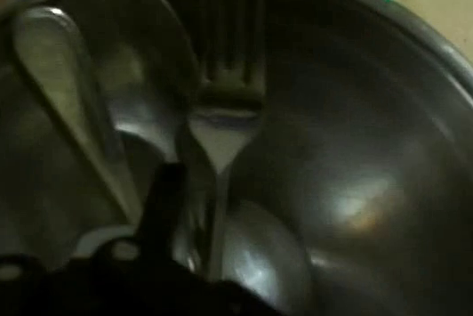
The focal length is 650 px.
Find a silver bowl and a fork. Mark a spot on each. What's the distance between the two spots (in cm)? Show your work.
Silver bowl: pixel (393, 167), depth ≈ 22.6 cm
Fork: pixel (222, 120), depth ≈ 22.1 cm
Difference across the image ≈ 6.1 cm
Depth difference = 22.6 - 22.1 = 0.5 cm
Total distance = √(difference across the image² + depth difference²) = √(6.1² + 0.5²) = 6.1 cm
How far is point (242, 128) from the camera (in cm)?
22.1
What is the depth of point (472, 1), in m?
0.324
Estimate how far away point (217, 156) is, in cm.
21.7
